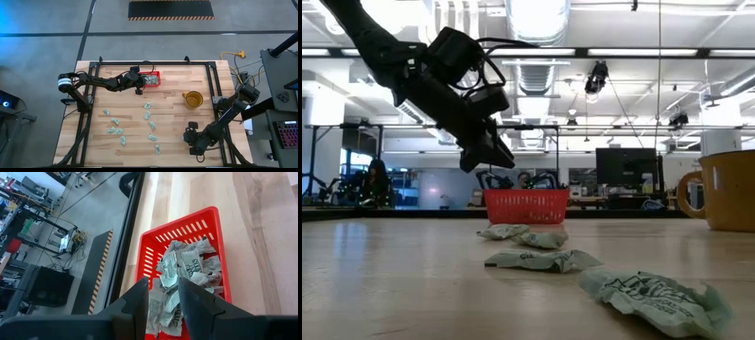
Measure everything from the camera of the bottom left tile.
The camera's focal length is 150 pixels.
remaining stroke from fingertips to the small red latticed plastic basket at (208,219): 8.9 centimeters
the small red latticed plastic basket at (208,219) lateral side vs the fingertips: right
